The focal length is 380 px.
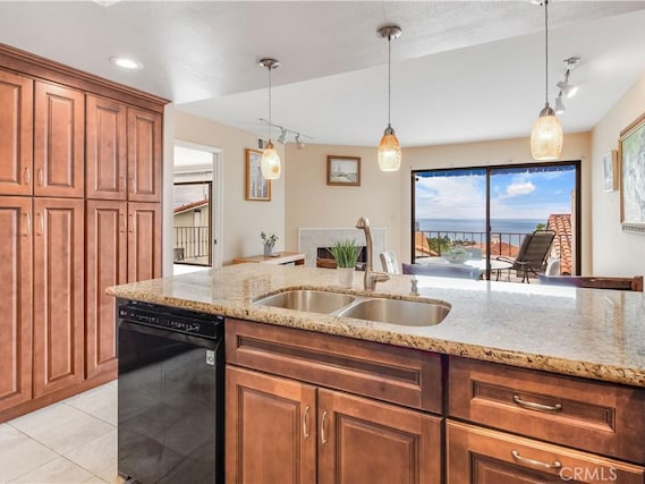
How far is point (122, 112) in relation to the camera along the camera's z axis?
9.14ft

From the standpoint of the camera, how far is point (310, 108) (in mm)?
3983

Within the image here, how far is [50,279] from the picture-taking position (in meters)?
2.41

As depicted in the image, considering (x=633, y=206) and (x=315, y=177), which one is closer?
(x=633, y=206)

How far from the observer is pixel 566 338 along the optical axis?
1.05m

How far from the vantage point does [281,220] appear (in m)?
5.65

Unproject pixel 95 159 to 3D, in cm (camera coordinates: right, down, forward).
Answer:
(-156, -57, 261)

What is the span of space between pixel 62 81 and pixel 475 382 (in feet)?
9.37

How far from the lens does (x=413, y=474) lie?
1.11 m

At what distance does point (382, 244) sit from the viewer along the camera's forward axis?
6.24 metres

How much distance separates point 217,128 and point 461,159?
12.2ft

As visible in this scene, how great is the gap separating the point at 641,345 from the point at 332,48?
6.33 ft

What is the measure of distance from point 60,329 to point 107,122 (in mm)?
1434

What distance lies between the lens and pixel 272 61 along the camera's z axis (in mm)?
2284

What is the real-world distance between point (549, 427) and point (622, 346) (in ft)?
0.97

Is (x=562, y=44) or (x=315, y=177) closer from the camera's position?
(x=562, y=44)

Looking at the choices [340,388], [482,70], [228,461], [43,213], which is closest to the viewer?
[340,388]

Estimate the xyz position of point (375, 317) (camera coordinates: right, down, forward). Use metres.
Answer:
(0.24, 0.34, 1.70)

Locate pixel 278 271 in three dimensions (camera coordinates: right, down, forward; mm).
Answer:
(-271, 181, 2318)

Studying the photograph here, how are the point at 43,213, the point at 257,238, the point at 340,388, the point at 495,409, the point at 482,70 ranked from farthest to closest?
the point at 257,238
the point at 482,70
the point at 43,213
the point at 340,388
the point at 495,409

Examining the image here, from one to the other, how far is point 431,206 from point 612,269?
114 inches

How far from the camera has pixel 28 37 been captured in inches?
79.2

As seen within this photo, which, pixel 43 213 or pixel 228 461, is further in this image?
pixel 43 213
